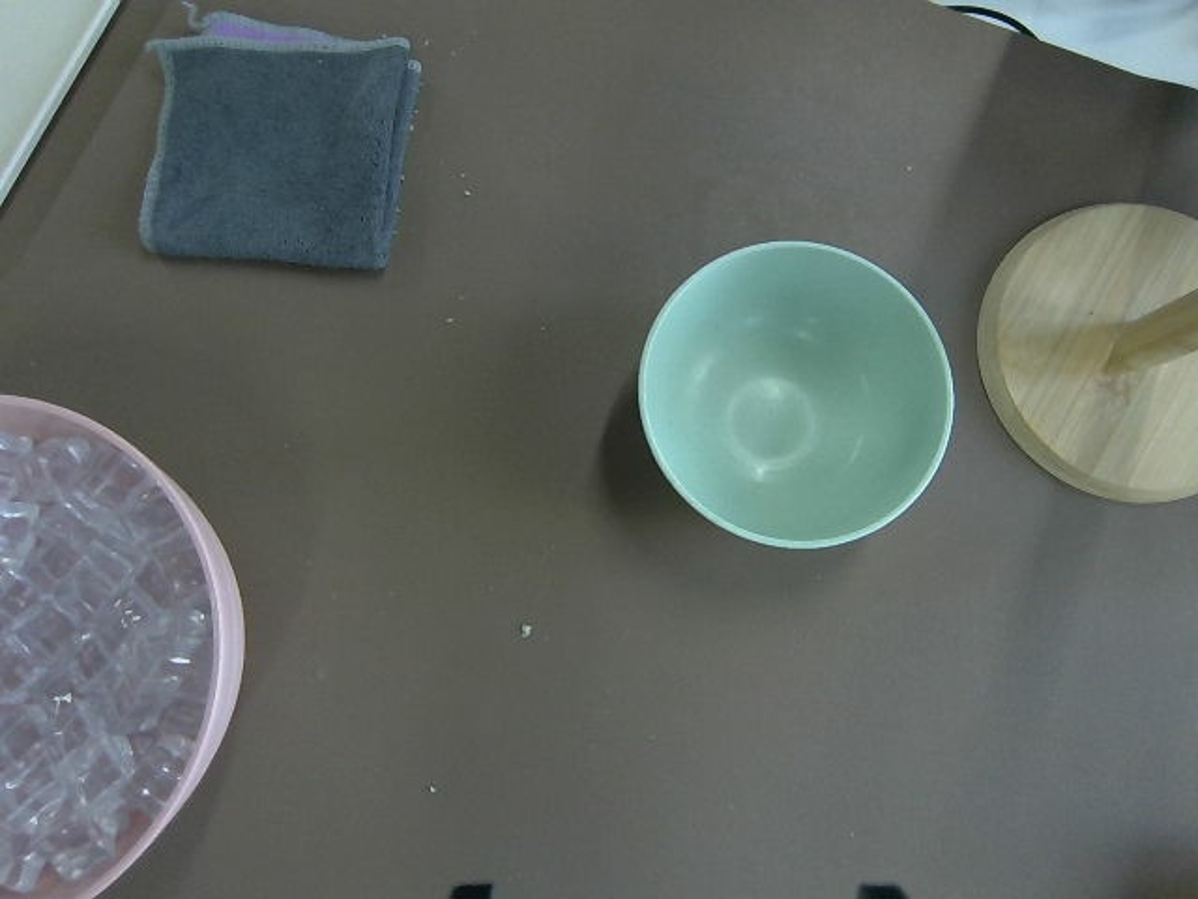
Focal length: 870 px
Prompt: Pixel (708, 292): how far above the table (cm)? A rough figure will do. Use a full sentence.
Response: Measured up from the table, pixel (708, 292) is at 5 centimeters.

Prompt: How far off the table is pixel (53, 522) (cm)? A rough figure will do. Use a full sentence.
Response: Relative to the table, the height of pixel (53, 522) is 6 centimeters.

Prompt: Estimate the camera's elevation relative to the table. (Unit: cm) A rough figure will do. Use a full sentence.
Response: The lens's height over the table is 42 centimeters.

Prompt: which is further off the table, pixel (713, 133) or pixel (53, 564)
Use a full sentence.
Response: The one that's higher is pixel (53, 564).

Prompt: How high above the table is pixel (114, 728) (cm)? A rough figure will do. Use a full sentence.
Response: Measured up from the table, pixel (114, 728) is at 5 centimeters.

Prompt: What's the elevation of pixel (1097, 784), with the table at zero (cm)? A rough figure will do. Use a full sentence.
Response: Measured up from the table, pixel (1097, 784) is at 0 centimeters.

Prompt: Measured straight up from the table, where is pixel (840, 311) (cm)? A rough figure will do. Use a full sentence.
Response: Relative to the table, the height of pixel (840, 311) is 4 centimeters.

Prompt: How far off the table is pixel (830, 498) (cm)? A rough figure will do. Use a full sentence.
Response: Measured up from the table, pixel (830, 498) is at 3 centimeters.

